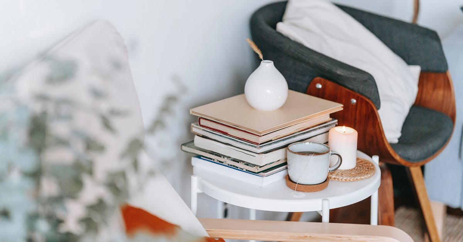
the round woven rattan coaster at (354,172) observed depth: 1.6 m
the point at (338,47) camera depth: 2.0 m
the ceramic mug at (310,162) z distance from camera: 1.4 m
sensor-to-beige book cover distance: 1.5 m
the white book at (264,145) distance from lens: 1.5 m
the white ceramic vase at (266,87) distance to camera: 1.6 m
